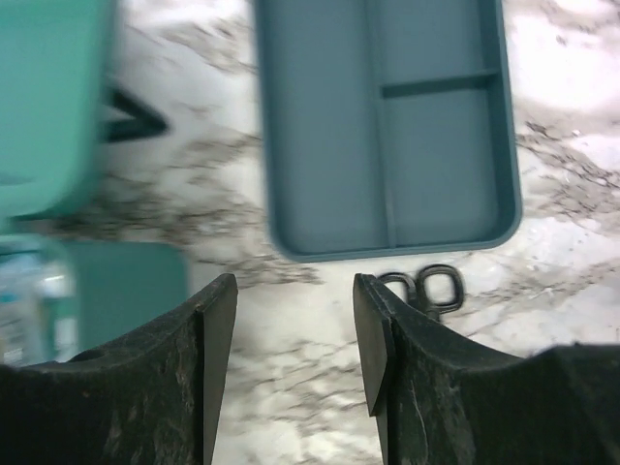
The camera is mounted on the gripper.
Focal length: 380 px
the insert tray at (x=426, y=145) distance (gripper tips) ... 15.7 cm
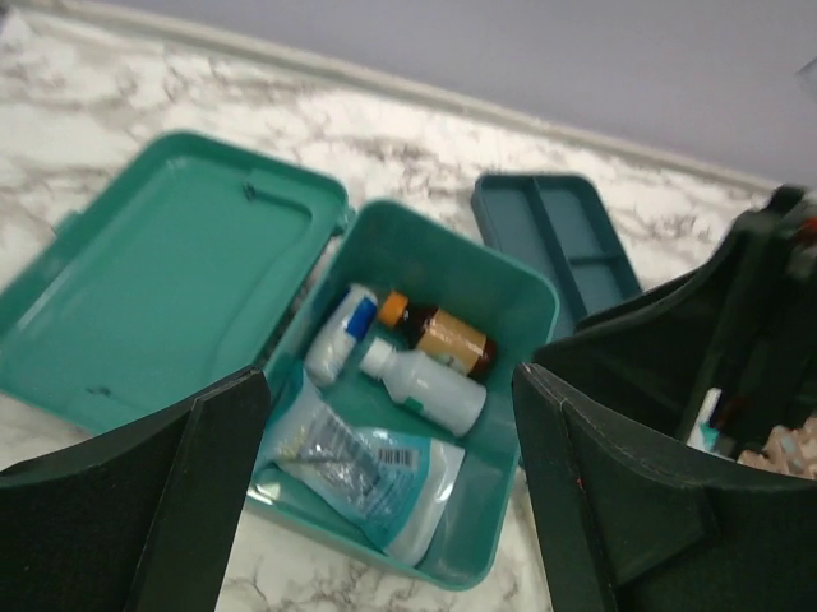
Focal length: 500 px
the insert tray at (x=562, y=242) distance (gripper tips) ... 44.8 cm
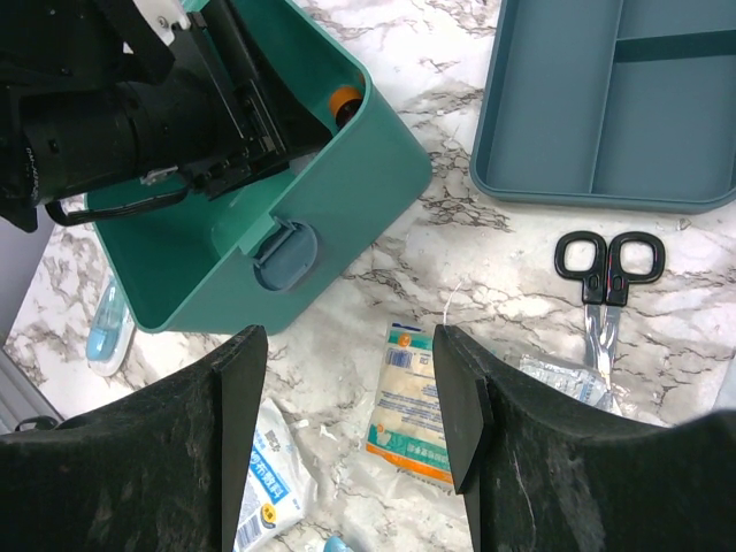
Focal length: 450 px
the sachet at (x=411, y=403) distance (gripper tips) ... 17.5 cm
